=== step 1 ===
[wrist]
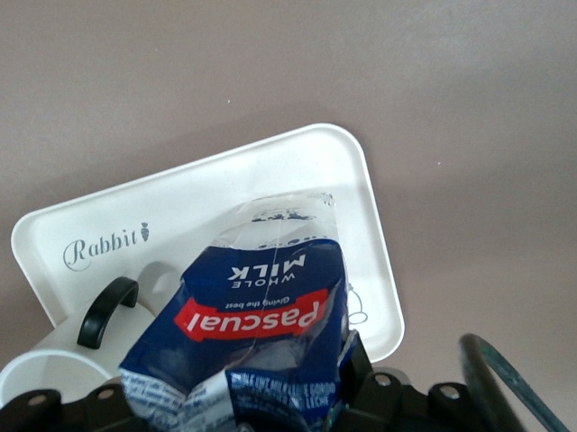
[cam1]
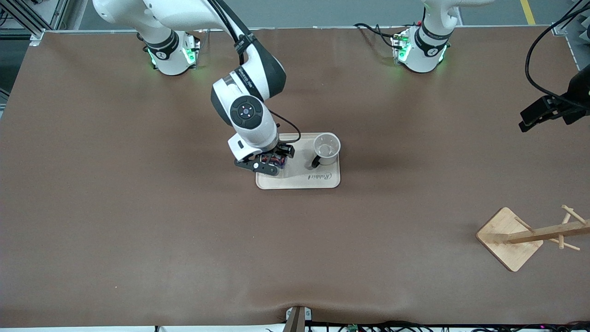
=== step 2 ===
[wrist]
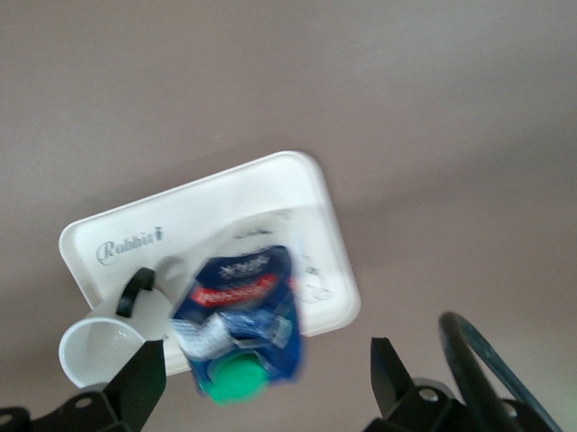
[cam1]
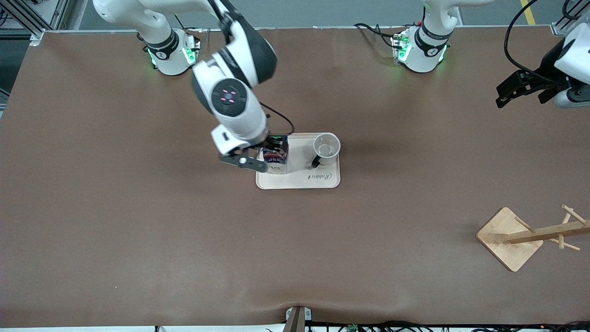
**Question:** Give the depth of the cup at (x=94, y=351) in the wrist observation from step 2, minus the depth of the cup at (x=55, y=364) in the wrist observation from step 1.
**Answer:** 9.9 cm

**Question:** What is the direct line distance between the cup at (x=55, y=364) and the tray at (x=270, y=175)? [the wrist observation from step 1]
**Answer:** 22.7 cm

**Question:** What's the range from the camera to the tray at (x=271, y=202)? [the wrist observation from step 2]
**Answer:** 38.1 cm

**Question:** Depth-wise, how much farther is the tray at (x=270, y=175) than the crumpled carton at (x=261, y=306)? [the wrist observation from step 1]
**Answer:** 15.0 cm

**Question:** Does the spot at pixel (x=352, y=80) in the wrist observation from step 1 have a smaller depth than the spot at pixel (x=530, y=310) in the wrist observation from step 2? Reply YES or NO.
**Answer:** YES

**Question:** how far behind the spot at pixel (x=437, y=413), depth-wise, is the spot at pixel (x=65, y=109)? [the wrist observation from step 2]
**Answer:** 26.5 cm

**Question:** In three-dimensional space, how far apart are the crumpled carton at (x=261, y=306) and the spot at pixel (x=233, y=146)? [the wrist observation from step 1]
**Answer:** 18.0 cm

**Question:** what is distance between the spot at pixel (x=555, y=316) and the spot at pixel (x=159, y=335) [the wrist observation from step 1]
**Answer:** 36.0 cm

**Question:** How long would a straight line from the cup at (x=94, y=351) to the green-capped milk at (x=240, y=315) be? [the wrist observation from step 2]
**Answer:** 25.6 cm

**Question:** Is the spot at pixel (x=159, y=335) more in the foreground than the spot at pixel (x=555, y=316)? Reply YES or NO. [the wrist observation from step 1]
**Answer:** YES

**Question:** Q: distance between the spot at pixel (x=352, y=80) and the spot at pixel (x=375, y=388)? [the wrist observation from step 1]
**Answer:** 22.4 cm

